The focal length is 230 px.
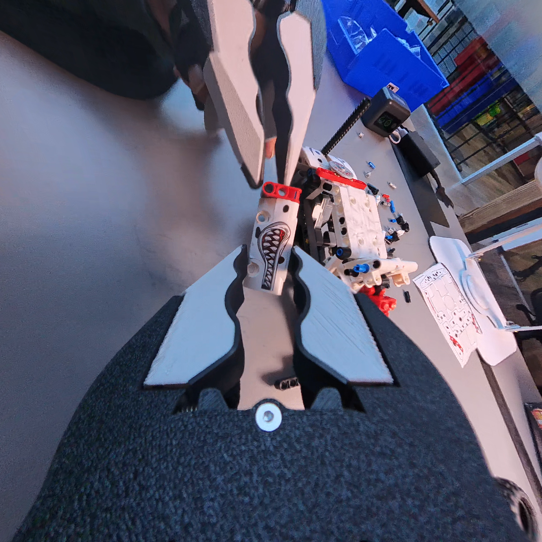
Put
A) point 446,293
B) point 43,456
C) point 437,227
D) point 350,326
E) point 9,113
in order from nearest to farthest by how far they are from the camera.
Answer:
1. point 350,326
2. point 43,456
3. point 9,113
4. point 446,293
5. point 437,227

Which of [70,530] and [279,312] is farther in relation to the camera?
[279,312]

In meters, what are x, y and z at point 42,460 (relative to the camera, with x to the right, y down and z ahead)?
(-0.109, 0.090, 0.108)

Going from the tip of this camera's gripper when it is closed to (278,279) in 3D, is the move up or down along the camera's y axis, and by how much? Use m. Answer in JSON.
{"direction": "down", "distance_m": 0.019}

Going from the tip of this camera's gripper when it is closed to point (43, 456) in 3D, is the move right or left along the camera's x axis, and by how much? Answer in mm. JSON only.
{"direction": "left", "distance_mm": 109}

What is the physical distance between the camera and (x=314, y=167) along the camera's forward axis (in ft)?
0.597

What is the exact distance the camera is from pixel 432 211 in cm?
47.5

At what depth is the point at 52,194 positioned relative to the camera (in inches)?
5.98

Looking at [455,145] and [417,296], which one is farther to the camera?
[455,145]

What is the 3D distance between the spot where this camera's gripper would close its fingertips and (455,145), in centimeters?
520.3

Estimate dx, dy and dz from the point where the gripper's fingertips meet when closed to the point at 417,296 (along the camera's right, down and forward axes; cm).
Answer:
(21.1, 5.1, 17.3)

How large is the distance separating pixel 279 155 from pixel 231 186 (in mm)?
103

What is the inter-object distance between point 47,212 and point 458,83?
5609 millimetres

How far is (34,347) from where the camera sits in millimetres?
121

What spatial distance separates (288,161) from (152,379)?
5.08 inches

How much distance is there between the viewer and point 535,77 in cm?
281.9

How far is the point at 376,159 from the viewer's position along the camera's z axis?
0.433m

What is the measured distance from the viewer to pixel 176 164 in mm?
209

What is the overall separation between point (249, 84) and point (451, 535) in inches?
6.65

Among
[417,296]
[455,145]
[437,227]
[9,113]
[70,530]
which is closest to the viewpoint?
[70,530]

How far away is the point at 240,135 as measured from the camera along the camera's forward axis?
0.123m

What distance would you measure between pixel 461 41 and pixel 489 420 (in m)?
5.822

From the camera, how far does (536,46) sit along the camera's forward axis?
9.302 ft

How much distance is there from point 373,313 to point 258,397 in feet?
0.402

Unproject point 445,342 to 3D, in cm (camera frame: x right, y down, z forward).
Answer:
(24.2, 9.9, 31.7)

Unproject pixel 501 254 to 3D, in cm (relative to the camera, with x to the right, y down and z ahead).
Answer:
(299.9, -21.8, 295.5)

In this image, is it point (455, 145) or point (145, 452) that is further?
point (455, 145)
